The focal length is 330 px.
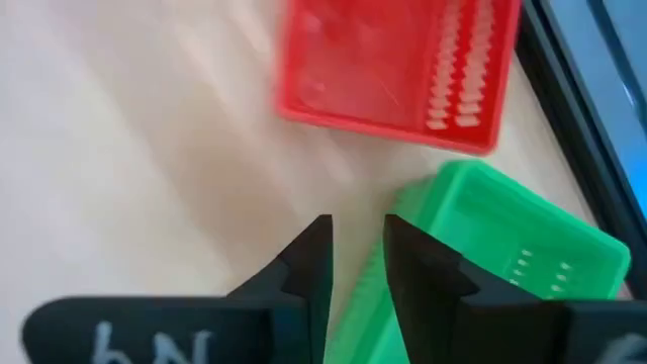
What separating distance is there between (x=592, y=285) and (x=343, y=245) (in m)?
0.14

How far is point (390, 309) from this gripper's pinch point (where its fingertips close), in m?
0.07

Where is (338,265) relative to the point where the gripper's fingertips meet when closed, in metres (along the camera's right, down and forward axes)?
(-0.001, 0.034, 0.097)

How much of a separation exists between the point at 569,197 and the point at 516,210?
97mm

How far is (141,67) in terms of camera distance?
0.571ft

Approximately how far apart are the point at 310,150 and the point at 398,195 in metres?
0.07

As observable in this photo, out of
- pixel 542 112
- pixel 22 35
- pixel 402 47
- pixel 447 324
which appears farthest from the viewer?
pixel 542 112

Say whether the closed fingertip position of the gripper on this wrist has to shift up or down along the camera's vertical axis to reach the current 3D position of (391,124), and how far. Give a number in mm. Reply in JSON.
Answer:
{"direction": "up", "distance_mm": 54}

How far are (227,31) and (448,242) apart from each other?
18.6 cm

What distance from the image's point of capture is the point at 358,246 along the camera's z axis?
0.21 metres

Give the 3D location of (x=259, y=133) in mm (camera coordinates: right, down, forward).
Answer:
(-37, -28, 191)

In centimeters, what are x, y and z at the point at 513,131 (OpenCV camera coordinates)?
(13.6, -3.6, 23.4)

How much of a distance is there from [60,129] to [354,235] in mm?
171

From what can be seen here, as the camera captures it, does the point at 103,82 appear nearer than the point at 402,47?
Yes

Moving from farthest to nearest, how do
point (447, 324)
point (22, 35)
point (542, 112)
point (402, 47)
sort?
point (542, 112), point (402, 47), point (22, 35), point (447, 324)

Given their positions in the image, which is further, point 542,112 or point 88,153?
point 542,112

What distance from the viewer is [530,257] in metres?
0.22

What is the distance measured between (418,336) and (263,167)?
13.7 centimetres

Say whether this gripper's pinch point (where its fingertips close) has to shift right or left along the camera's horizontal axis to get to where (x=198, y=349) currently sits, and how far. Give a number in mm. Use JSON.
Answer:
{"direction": "left", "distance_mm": 24}

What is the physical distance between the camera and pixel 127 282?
177 millimetres

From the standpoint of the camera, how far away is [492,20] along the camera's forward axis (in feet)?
0.57

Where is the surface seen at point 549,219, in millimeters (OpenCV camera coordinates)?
(123, 21, 178)

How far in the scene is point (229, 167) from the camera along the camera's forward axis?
18.8cm

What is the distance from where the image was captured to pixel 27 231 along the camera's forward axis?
0.16m

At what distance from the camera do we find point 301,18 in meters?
0.19

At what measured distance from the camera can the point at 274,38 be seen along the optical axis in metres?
0.19
